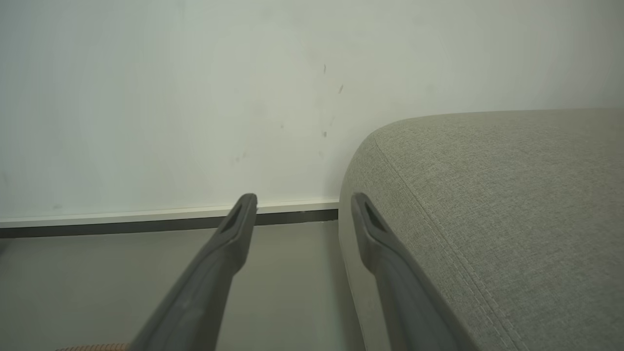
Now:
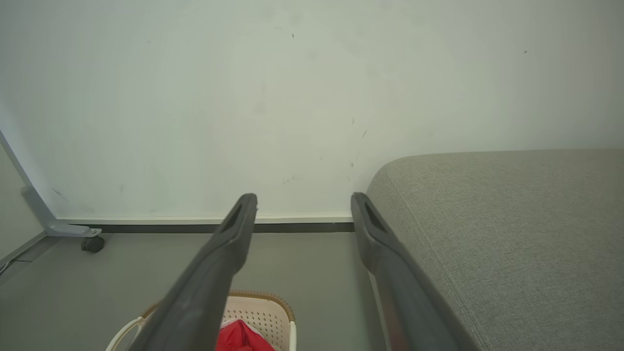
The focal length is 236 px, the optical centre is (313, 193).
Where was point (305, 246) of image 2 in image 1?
[267, 245]
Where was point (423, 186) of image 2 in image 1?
[446, 167]
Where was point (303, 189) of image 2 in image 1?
[259, 169]
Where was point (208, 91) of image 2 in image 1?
[94, 21]
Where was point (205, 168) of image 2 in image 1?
[114, 145]
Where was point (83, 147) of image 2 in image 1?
out of view
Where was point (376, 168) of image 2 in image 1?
[357, 139]
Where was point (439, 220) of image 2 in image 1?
[494, 238]
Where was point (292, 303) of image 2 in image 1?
[247, 331]
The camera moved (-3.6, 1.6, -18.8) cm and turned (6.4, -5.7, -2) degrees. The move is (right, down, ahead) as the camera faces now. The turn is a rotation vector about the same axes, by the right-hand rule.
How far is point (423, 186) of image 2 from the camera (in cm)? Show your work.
In image 1: (446, 167)
Lens distortion: small
With the camera's turn undone = (446, 167) rotated by (-6.4, 5.7, 2) degrees = (479, 198)
Parallax in x = 479 - 423 = 56 px
Pixels from centre = 479 - 313 = 166 px
Depth = (focal length * move right - pixels from centre * move ahead) / parallax = (236 * (-3.6) - 166 * (-18.8)) / 56 = (-849.6 - (-3120.8)) / 56 = 2271.2 / 56 = 40.6 cm
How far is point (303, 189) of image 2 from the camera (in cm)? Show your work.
In image 1: (259, 169)
Lens distortion: small
With the camera's turn undone = (259, 169) rotated by (-6.4, 5.7, 2) degrees = (284, 194)
Parallax in x = 284 - 303 = -19 px
Pixels from centre = 284 - 313 = -29 px
Depth = (focal length * move right - pixels from centre * move ahead) / parallax = (236 * (-3.6) - (-29) * (-18.8)) / (-19) = (-849.6 - 545.2) / (-19) = -1394.8 / (-19) = 73.4 cm
